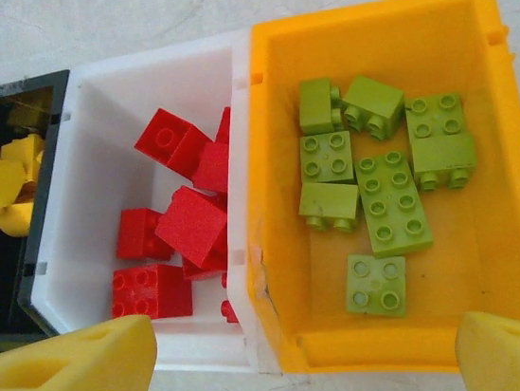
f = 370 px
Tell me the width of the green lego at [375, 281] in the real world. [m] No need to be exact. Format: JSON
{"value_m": 0.03}

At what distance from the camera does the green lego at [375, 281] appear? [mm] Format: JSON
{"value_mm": 201}

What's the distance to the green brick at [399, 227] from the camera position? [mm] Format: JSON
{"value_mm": 200}

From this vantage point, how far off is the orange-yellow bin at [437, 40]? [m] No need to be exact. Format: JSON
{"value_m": 0.19}

